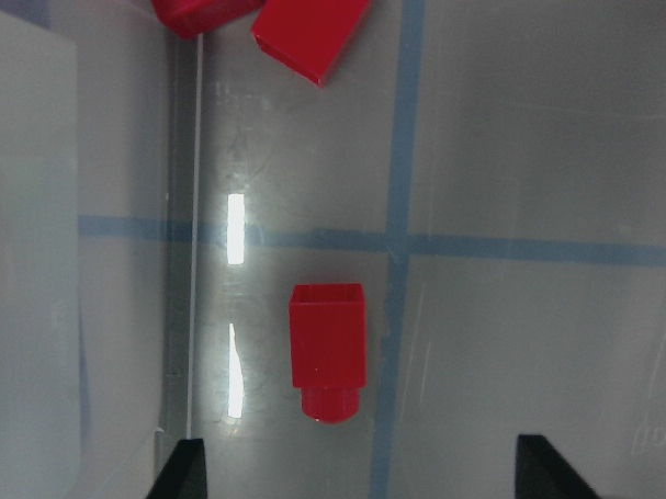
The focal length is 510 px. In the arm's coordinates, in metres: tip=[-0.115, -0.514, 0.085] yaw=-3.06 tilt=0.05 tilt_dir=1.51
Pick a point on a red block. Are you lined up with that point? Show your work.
Red block: pixel (328, 351)
Spot straight below the gripper: (349, 386)
Offset right in the image ≈ -0.008 m
Offset up in the image ≈ 0.016 m
Image right, in the arm's axes = (cos(yaw), sin(yaw)) = (cos(-3.06), sin(-3.06)) = (-0.997, -0.082)
Image up, in the arm's axes = (-sin(yaw), cos(yaw)) = (0.082, -0.997)
Move = offset right × image right + offset up × image up = -0.008 × (-0.997, -0.082) + 0.016 × (0.082, -0.997) = (0.009, -0.015) m
New position = tip + move = (-0.115, -0.514) + (0.009, -0.015) = (-0.106, -0.529) m
Length of the move = √(0.009² + (-0.015)²) = 0.017 m
Lined up (within 0.02 m)? 0.017 < 0.02, so yes
